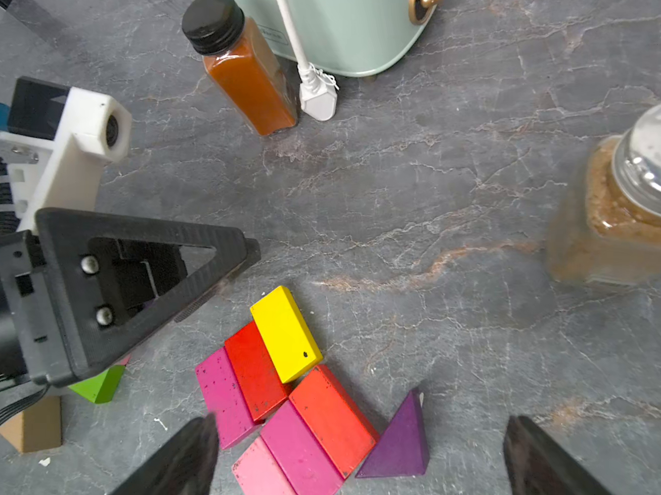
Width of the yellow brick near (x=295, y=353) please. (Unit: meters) I'd estimate 0.033 meters.
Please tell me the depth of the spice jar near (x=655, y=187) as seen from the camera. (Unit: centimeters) It's about 12.3 centimeters away.
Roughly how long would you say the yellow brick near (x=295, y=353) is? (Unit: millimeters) It's about 62 millimeters long.
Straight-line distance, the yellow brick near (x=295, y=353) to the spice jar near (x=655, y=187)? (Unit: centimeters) That's roughly 21.7 centimeters.
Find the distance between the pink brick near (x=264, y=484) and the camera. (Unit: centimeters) The camera is 22.3 centimeters from the pink brick near (x=264, y=484).
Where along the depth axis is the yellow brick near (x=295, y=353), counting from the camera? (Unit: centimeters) The yellow brick near (x=295, y=353) sits about 24.4 centimeters away.
